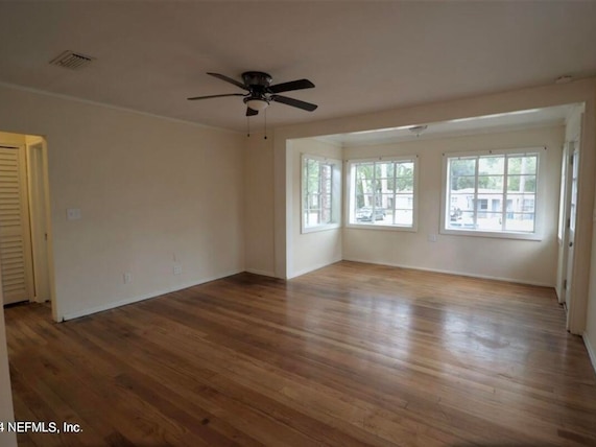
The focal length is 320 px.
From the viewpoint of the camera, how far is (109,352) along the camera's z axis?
2.96 m

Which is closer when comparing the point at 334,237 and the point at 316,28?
the point at 316,28

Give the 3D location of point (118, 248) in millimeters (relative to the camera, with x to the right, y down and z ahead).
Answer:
(-2300, 315, 4137)

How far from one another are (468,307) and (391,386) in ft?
7.18

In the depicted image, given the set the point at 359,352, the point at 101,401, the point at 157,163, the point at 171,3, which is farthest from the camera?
the point at 157,163

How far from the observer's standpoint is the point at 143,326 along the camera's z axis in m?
3.54

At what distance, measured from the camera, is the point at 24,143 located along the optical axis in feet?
14.0

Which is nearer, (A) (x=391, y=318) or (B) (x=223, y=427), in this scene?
(B) (x=223, y=427)

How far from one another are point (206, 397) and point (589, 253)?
12.0 ft

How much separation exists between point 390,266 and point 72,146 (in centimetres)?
536

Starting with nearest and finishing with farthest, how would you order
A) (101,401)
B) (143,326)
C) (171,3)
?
(171,3) → (101,401) → (143,326)

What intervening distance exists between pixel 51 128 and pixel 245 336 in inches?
120

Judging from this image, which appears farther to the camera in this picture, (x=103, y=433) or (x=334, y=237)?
(x=334, y=237)

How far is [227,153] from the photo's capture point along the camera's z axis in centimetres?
548

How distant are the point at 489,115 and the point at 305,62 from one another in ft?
7.41

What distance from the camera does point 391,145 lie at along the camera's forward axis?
6.15 m

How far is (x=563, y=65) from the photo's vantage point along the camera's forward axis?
107 inches

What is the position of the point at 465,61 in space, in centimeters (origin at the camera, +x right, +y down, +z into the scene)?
(137, -133, 264)

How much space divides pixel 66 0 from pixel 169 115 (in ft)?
8.79

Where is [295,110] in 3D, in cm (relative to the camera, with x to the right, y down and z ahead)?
(-3, -145, 413)

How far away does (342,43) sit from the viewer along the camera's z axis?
234 centimetres

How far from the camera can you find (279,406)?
2.20 metres

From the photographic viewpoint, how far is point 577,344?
10.0ft
